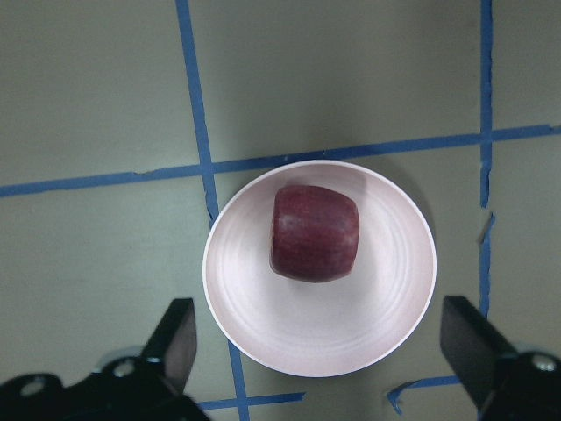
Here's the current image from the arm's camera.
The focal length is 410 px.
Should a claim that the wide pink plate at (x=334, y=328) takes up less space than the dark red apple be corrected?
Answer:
yes
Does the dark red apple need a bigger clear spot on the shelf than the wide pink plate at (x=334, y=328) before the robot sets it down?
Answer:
no
